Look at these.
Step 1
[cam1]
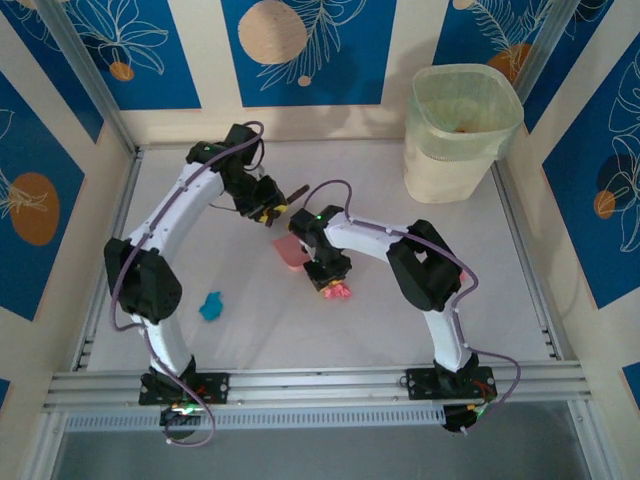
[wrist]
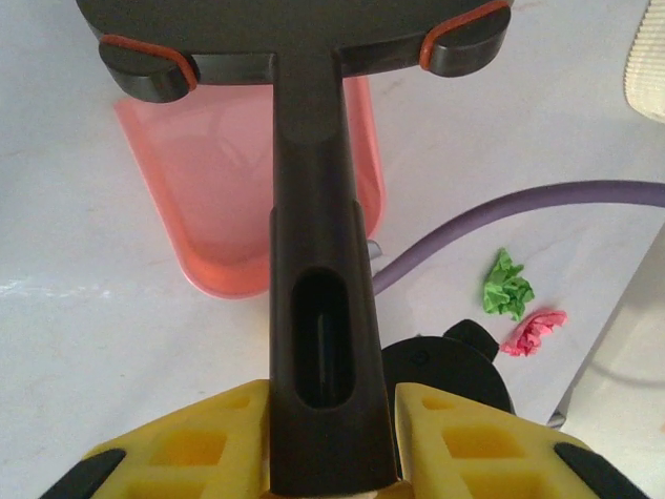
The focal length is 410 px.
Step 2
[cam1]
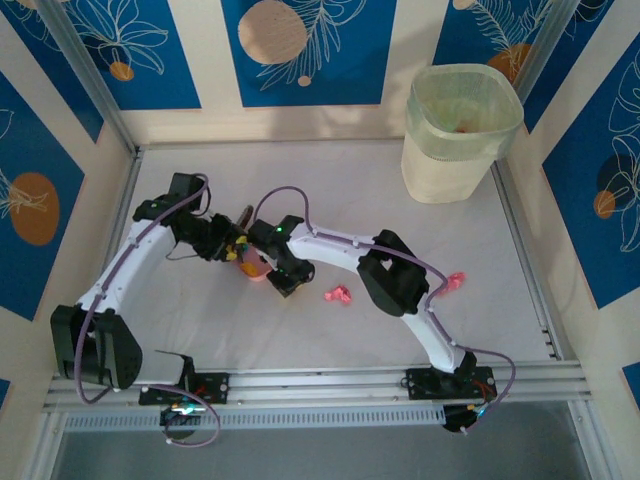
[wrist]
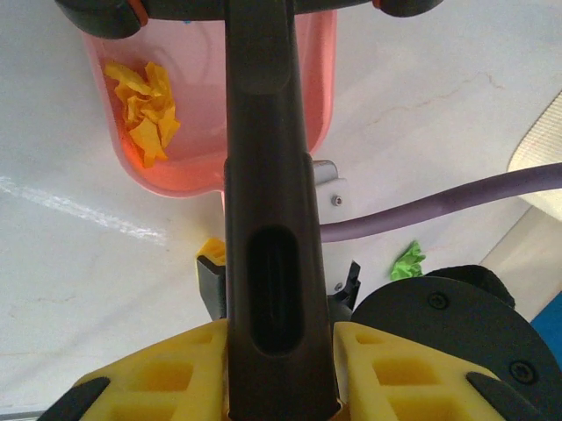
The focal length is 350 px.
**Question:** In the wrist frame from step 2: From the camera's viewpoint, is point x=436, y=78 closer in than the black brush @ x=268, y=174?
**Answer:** No

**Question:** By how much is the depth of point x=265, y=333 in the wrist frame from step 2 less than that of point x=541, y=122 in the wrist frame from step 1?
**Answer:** 11.2 inches

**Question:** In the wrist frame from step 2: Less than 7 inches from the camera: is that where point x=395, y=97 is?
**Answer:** No

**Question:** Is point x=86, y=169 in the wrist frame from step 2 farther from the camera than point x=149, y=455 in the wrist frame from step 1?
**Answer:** Yes

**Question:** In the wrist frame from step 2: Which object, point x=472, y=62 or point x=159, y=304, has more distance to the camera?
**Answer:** Point x=472, y=62

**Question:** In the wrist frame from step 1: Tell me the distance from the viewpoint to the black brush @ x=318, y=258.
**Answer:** 3.6 inches

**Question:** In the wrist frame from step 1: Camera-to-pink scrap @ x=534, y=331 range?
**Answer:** 19.0 inches

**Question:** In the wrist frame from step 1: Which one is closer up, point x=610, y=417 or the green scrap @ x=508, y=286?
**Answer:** The green scrap @ x=508, y=286

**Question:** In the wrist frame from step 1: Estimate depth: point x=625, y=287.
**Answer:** 23.4 inches

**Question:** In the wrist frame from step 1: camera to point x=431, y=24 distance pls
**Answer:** 4.6 inches

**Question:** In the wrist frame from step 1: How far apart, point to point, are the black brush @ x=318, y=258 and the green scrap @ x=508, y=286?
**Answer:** 14.4 inches

